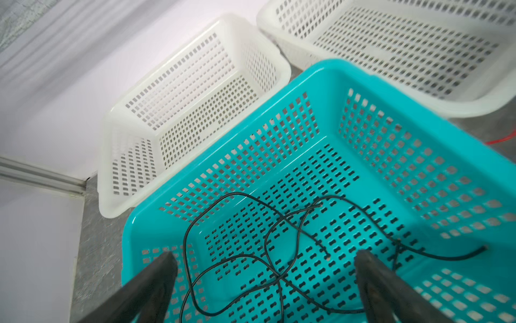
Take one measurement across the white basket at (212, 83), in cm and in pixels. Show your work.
True span ≈ 35.6 cm
Edge pixels: (98, 175), (267, 39)
Span in pixels = √((267 - 98)² + (175 - 39)²) = 217 px
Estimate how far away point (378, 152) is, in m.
0.219
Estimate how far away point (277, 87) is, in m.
0.240
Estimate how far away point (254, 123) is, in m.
0.232
